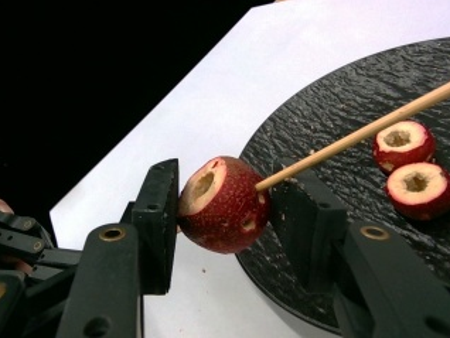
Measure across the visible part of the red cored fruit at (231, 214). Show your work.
Actual size ≈ 2.9 cm
Edge pixels: (192, 175), (255, 238)
Size in pixels = √((255 - 192)² + (238 - 175)²) = 89 px
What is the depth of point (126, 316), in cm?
4.8
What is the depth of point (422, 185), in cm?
15.5
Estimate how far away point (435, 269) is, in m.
0.135
